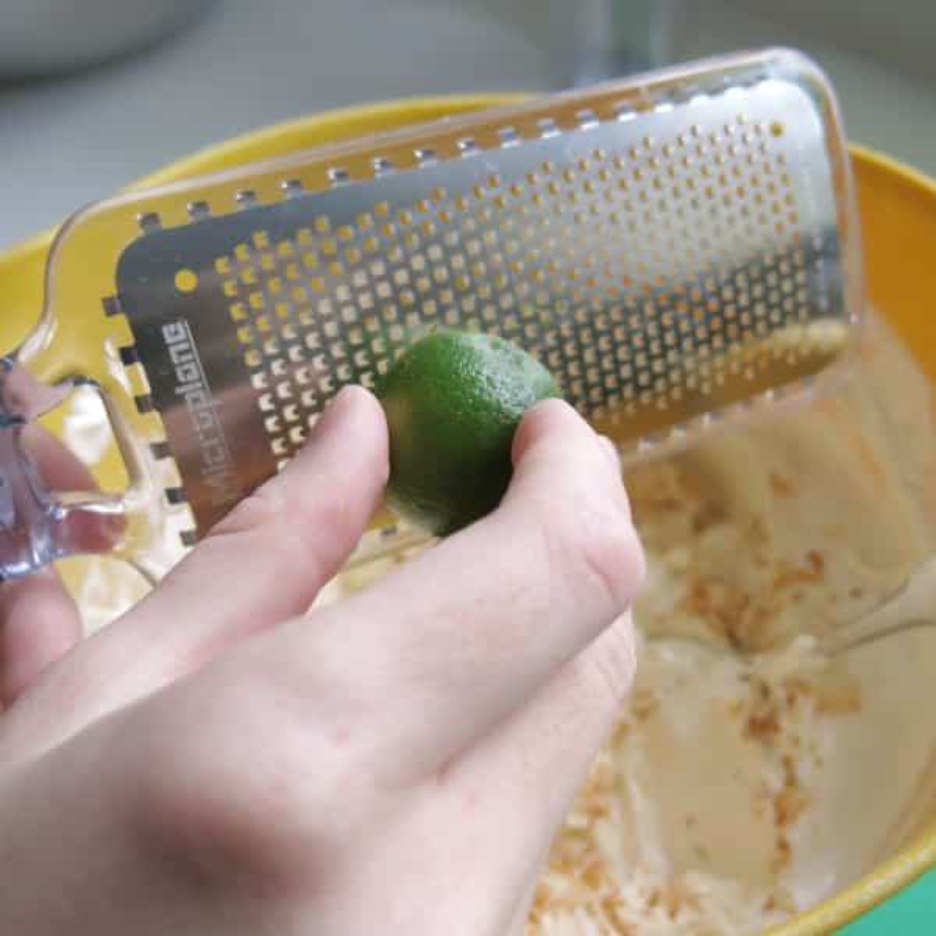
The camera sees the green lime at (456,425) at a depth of 347 millimetres.
